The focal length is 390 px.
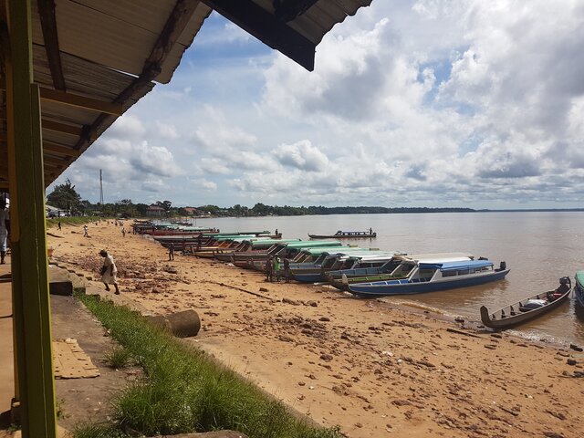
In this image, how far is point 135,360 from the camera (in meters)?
5.25

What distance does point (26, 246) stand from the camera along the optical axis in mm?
1699

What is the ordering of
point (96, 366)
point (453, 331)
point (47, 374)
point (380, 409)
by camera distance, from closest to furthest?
point (47, 374), point (96, 366), point (380, 409), point (453, 331)

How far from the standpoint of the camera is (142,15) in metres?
2.52

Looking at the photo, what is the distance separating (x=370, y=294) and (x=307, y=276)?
5016mm

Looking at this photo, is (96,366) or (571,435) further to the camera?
(571,435)

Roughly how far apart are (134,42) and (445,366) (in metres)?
11.0

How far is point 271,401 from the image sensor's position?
5793 millimetres

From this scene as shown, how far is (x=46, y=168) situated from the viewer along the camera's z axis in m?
7.35

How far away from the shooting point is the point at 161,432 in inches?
141

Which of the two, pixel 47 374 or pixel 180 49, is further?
pixel 180 49

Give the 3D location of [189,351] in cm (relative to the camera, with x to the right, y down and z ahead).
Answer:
(-181, 234, 681)

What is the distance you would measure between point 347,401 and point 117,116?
6682mm

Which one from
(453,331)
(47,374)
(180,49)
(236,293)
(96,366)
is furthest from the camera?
(236,293)

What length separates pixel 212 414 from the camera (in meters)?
4.08

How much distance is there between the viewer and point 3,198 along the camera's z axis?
10797 millimetres

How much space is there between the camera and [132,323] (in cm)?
713

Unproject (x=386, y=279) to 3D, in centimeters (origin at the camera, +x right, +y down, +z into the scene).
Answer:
(553, 356, 2264)

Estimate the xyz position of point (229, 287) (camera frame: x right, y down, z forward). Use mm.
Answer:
(-3226, 3555, 19938)

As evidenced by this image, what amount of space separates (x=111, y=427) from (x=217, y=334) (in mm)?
7856

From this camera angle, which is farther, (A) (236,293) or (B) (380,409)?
(A) (236,293)

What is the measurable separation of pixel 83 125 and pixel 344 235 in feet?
214

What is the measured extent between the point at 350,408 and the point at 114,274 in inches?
371
